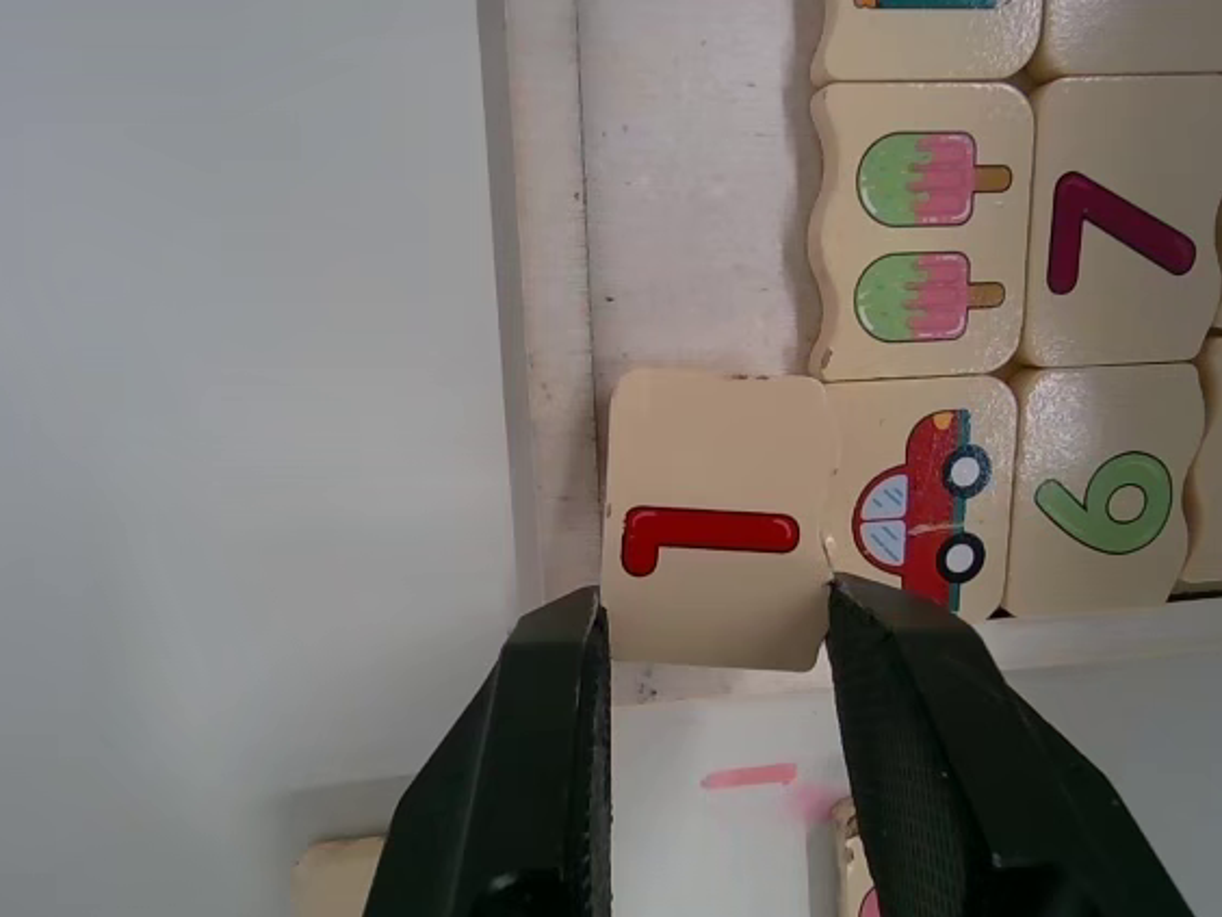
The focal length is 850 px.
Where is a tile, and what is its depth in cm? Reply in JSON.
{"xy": [1136, 150], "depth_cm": 10.8}
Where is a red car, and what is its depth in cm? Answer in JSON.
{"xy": [908, 514], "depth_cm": 11.5}
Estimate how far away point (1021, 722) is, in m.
0.069
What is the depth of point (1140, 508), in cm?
12.2
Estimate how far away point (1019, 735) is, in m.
0.068
